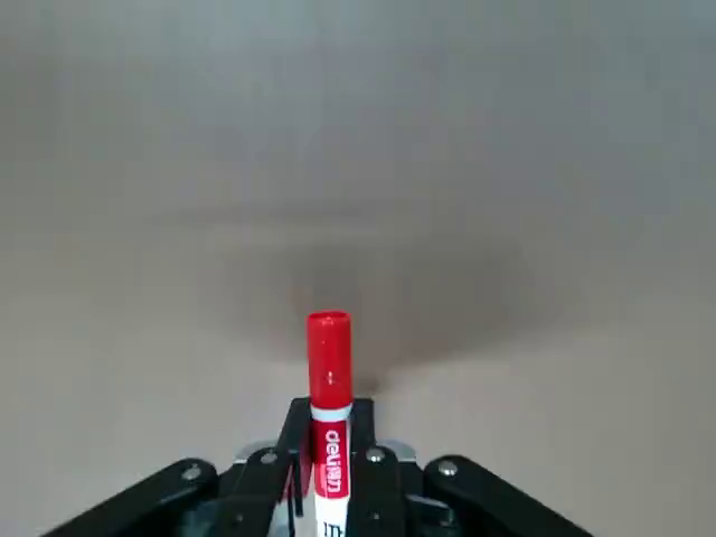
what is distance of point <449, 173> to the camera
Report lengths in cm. 19.0
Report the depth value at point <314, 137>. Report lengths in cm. 19.3
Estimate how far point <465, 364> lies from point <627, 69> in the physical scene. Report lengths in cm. 14.8
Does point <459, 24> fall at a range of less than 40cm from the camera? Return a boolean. True
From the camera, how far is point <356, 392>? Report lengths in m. 0.184
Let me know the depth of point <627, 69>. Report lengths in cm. 19.0
